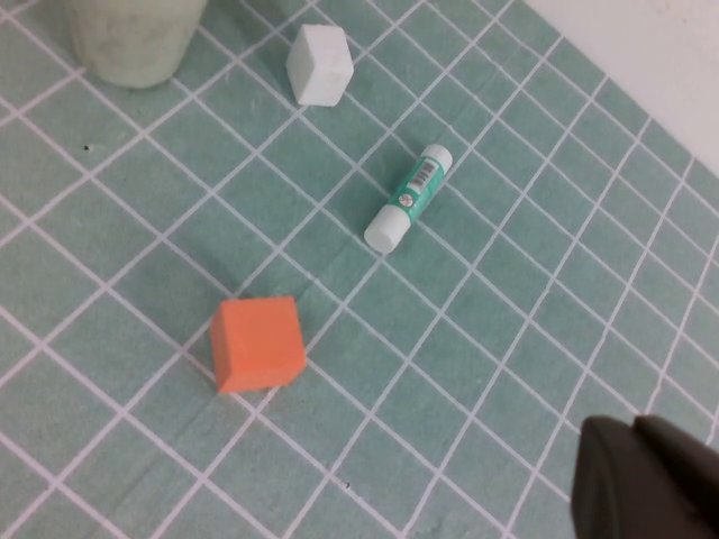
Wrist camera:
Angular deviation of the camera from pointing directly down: 33 deg
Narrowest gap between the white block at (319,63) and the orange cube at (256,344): 144 millimeters
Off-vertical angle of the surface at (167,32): 8 deg
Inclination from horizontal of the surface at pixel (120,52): 82 deg
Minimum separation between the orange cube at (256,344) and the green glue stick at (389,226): 82 millimeters
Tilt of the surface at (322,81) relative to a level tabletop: 87 deg
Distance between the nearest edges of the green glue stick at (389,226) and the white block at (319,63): 61 millimeters
